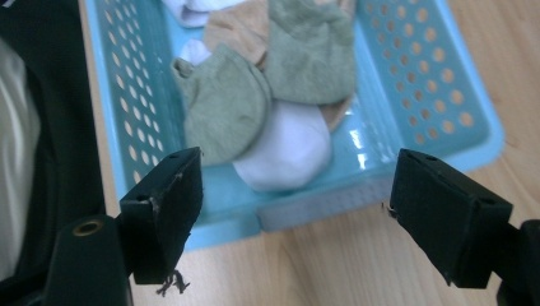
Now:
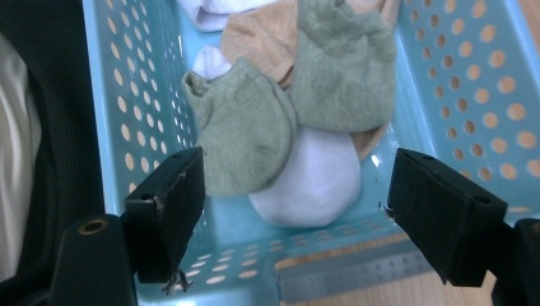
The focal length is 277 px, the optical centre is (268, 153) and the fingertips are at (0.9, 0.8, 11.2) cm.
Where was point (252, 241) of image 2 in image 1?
[240, 205]
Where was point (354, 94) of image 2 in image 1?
[319, 72]
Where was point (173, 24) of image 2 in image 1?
[160, 24]
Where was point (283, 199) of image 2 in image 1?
[263, 165]
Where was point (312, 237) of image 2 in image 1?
[292, 197]
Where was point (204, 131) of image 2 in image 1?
[192, 109]
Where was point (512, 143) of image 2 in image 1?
[447, 102]
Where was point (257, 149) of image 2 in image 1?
[238, 120]
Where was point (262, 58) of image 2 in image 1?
[240, 46]
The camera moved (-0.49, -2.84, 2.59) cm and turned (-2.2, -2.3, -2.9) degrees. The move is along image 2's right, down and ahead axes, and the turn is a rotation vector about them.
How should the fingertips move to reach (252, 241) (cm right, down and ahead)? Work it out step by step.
In image 1: (240, 205)
Lens distortion: small
Corrected for the turn = (240, 205) rotated by (2.2, 2.3, 2.9) degrees = (249, 193)
Parallax in y = 193 - 241 = -48 px
Pixels from centre = 193 - 153 = 40 px
Depth = (focal length · move down - pixels from centre · move ahead) / parallax = (277 · (-2.84) - 40 · 2.59) / (-48) = (-786.68 - 103.6) / (-48) = -890.28 / (-48) = 18.5 cm
Right of the camera = (x - centre x) · depth / focal length = (252 - 268) · 18.5 / 277 = -1.1 cm
Down from the camera = (y - centre y) · depth / focal length = (241 - 153) · 18.5 / 277 = 5.9 cm
Offset = (right, down, depth) - fingertips = (-1.1, 5.9, 18.5) - (0.9, 0.8, 11.2) = (-2.0, 5.1, 7.3) cm
If I closed now, would that point be between the fingertips? no
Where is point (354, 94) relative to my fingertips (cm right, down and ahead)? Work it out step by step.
In image 1: (319, 72)
Lens distortion: small
Corrected for the turn = (319, 72) rotated by (2.2, 2.3, 2.9) degrees = (336, 63)
Parallax in y = 63 - 94 = -31 px
Pixels from centre = 63 - 153 = -90 px
Depth = (focal length · move down - pixels from centre · move ahead) / parallax = (277 · (-2.84) - (-90) · 2.59) / (-31) = (-786.68 - (-233.1)) / (-31) = -553.58 / (-31) = 17.9 cm
Right of the camera = (x - centre x) · depth / focal length = (354 - 268) · 17.9 / 277 = 5.6 cm
Down from the camera = (y - centre y) · depth / focal length = (94 - 153) · 17.9 / 277 = -3.8 cm
Offset = (right, down, depth) - fingertips = (5.6, -3.8, 17.9) - (0.9, 0.8, 11.2) = (4.7, -4.6, 6.7) cm
If I closed now, would that point be between the fingertips? no
